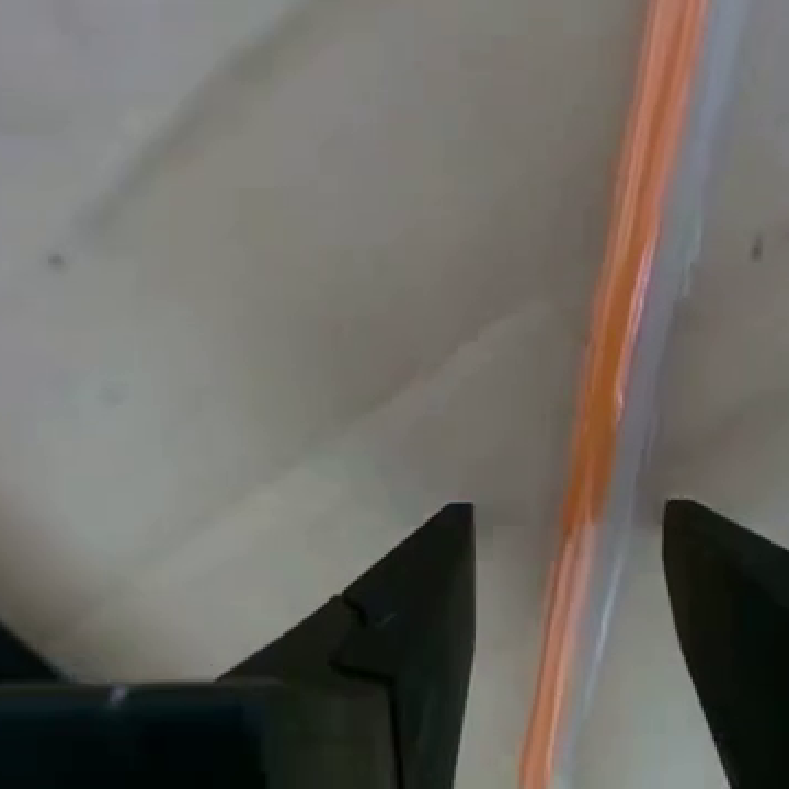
teleop check: sideways distance from claw to the orange stick at <671, 44>? Answer in inches. Answer: Something like 0.5 inches right.
I want to point straight at the orange stick at <671, 44>. In my camera view, up or down? Answer: Head up to aim at the orange stick at <671, 44>.
